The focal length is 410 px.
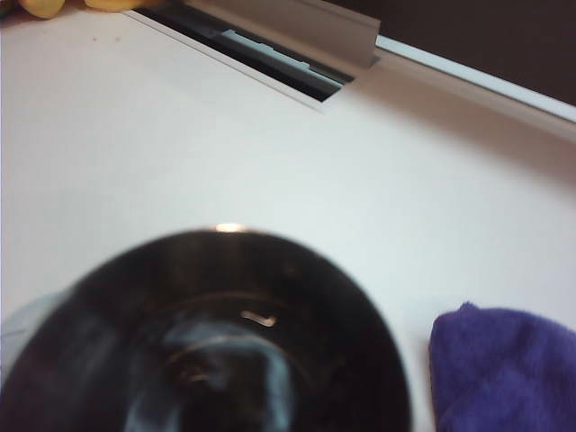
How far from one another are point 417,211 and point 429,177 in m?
0.045

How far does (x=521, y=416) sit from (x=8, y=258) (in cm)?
35.6

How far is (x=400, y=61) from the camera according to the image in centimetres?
50.8

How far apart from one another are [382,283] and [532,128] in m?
0.255

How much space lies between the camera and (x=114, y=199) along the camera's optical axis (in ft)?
1.160

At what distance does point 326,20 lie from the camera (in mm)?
492

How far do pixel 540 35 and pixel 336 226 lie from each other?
0.882 ft

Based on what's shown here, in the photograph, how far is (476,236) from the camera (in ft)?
1.076

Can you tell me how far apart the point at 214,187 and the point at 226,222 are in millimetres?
43

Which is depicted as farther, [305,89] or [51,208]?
[305,89]

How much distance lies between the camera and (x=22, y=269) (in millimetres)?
306

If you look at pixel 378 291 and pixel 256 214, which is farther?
pixel 256 214

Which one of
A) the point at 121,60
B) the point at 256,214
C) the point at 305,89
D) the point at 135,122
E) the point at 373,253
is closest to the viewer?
the point at 373,253

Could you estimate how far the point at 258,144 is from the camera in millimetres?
403

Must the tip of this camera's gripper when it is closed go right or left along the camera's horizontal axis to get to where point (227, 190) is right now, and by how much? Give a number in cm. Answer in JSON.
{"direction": "left", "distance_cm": 4.9}

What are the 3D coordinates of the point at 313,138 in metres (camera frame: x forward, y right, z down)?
(0.409, 0.021, -0.077)

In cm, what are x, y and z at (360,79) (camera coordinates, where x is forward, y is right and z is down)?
(48.0, 7.9, -15.8)

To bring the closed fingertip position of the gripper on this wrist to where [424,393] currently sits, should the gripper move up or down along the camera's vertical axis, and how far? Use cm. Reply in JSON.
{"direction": "down", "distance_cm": 7.1}

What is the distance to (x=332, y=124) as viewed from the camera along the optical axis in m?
0.424

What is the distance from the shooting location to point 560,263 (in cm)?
31.1

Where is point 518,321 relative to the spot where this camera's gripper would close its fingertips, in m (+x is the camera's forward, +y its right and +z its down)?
(0.144, 0.140, 0.025)

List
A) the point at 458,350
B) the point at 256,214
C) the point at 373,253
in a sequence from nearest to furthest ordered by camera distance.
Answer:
the point at 458,350 < the point at 373,253 < the point at 256,214

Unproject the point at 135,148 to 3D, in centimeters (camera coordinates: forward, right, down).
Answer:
(39.8, -15.3, -6.5)

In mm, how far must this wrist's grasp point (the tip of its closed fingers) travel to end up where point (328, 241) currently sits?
232

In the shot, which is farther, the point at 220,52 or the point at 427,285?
the point at 220,52

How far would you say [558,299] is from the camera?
0.291m

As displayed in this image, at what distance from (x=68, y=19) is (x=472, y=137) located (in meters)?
0.565
